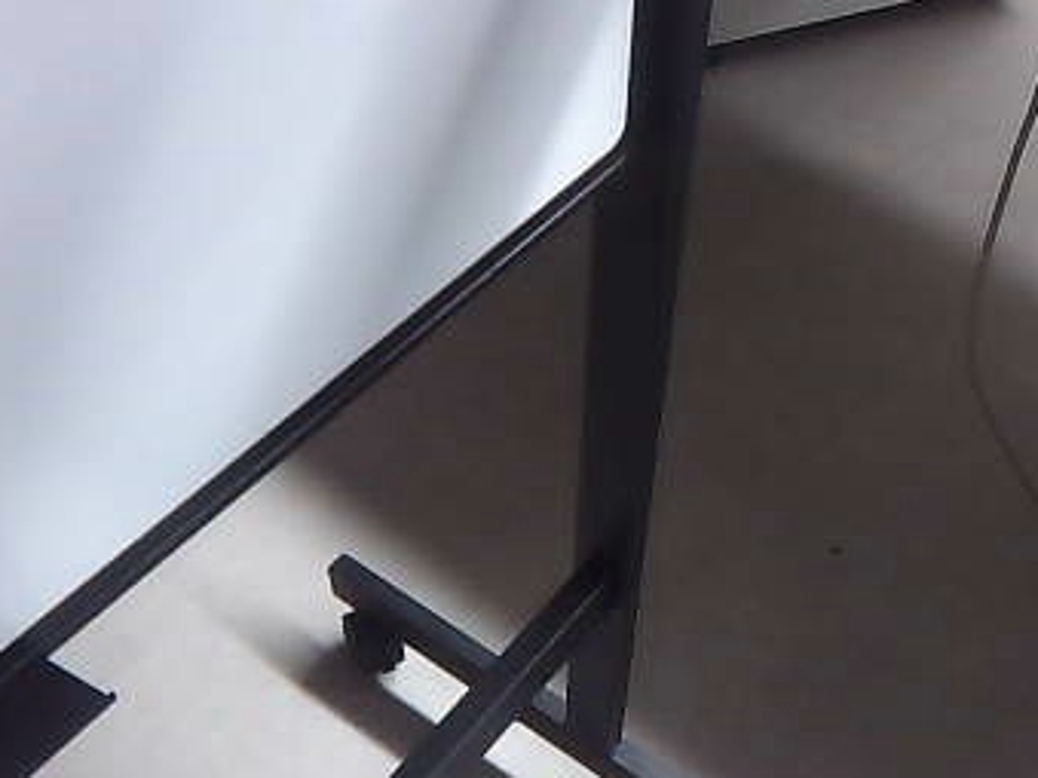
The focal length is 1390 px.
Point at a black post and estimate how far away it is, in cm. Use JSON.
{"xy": [641, 206], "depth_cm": 63.1}
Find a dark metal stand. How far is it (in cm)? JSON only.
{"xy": [586, 626], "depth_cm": 87.2}
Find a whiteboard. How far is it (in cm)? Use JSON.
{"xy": [68, 105], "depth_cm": 33.2}
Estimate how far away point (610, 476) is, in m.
0.803
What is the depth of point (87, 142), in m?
0.342
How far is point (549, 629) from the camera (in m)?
0.842
